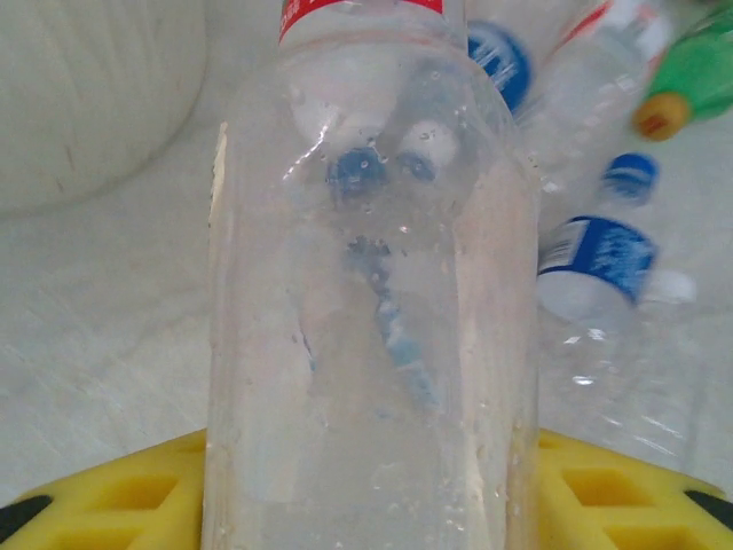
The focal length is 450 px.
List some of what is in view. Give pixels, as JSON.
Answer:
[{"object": "clear plastic bottle", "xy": [367, 287]}]

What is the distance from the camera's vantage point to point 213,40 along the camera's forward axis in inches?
11.36

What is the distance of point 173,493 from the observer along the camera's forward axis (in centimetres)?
6.3

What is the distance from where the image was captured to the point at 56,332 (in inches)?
9.19

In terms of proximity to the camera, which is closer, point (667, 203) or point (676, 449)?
point (676, 449)

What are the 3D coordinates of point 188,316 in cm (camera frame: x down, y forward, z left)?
(2.2, 24.8, 9.5)

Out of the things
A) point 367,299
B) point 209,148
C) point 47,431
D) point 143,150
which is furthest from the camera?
point 209,148

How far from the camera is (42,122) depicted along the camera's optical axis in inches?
6.89

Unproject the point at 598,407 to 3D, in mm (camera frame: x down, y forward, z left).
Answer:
(83, 282, -151)

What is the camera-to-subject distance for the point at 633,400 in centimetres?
28.8

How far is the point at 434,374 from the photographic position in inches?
2.37

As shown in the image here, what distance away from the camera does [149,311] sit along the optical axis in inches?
9.63

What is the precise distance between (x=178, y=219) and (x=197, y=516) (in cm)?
22.2

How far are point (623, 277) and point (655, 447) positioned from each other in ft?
0.417

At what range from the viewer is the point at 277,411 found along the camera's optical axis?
59 mm

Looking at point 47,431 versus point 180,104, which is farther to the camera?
point 180,104

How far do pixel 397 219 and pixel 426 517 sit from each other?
0.040 metres

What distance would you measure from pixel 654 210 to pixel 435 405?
1.127 ft
